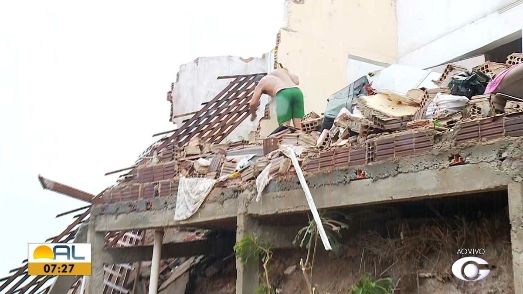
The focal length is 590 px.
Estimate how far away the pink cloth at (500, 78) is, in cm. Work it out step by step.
Opposite edges: (511, 66), (487, 93)
Physical size ~ 38.4 cm
Size in pixels = sqrt((511 - 487)**2 + (93 - 66)**2) = 36 px
Depth = focal length * physical size / size in pixels = 590 * 38.4 / 36 = 629.3 cm
